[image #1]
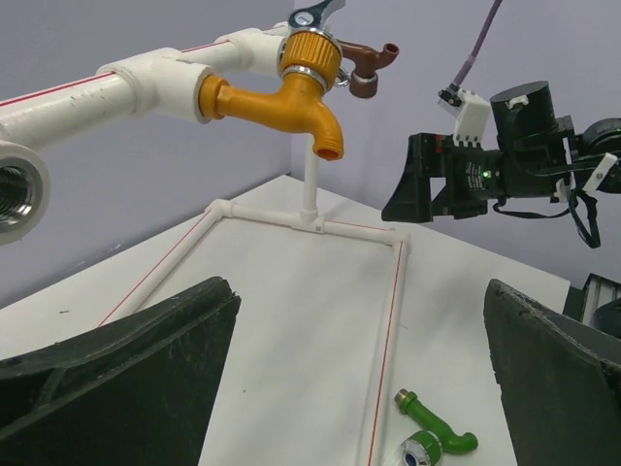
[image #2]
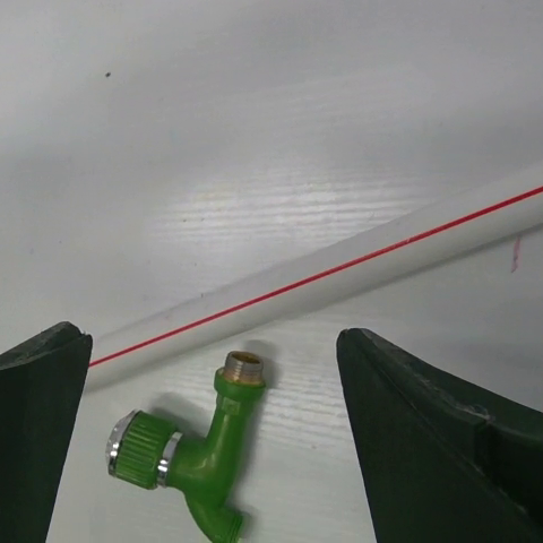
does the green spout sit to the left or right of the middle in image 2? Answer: Left.
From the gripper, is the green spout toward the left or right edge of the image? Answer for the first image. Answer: Right.
